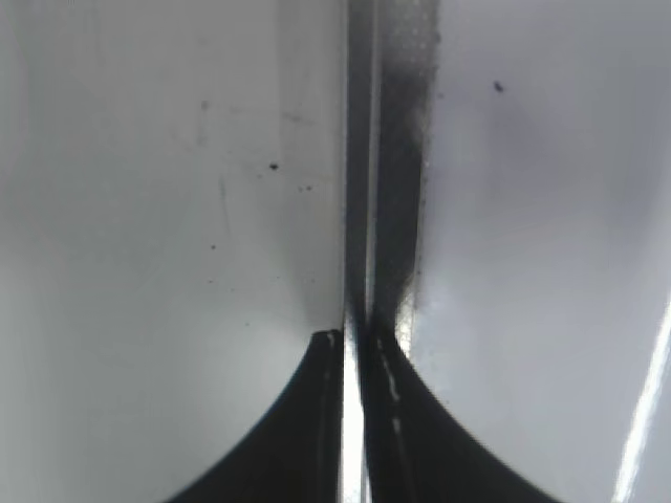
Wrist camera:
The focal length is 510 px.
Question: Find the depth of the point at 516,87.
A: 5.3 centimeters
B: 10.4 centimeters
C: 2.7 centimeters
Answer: B

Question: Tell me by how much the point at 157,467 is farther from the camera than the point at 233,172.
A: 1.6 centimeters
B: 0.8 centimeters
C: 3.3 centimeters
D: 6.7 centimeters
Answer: C

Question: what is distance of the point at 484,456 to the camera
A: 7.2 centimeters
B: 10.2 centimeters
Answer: A

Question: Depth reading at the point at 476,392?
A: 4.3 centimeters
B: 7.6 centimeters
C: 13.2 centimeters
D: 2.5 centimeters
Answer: C

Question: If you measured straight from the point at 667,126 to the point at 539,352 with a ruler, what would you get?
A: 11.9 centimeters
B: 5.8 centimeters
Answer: B

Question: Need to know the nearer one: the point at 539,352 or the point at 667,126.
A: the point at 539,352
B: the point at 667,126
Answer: B

